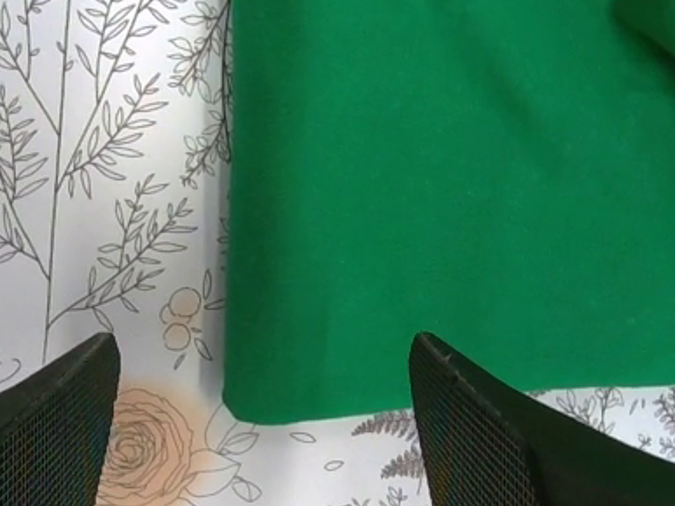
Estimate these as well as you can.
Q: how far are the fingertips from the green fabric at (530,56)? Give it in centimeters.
It measures 13.5 centimeters.
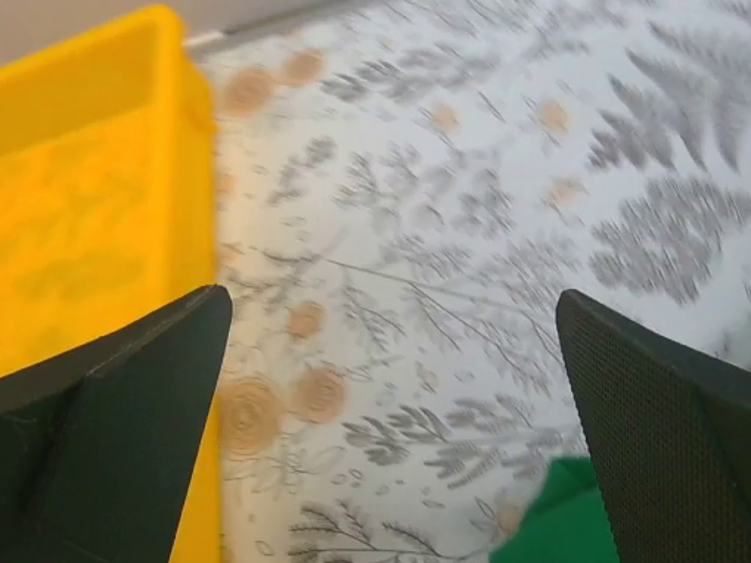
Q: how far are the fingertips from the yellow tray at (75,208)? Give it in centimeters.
It measures 31.2 centimeters.
